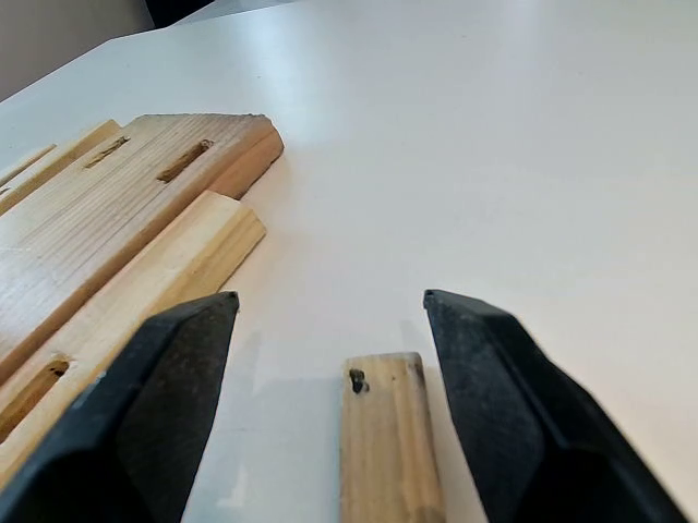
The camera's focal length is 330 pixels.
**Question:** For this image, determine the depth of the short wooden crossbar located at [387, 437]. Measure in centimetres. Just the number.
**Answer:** 9.0

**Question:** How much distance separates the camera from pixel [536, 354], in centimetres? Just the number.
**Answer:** 6.1

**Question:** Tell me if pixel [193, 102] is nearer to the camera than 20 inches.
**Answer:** Yes

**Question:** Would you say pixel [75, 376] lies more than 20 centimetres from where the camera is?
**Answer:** No

